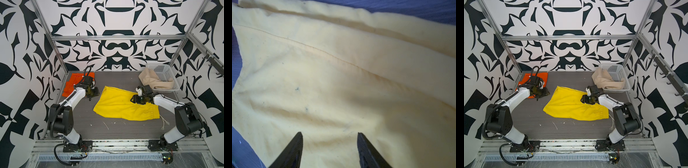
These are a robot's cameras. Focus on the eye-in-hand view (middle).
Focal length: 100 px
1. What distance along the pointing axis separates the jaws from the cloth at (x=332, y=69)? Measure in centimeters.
Estimated 6.3 cm.
